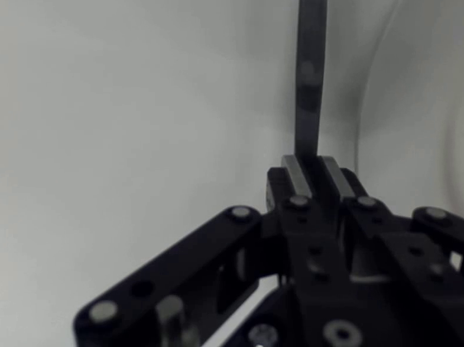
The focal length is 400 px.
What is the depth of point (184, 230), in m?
0.205
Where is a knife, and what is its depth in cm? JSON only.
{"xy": [311, 41], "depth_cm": 16.3}
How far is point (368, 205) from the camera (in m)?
0.122
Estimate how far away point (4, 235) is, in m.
0.213
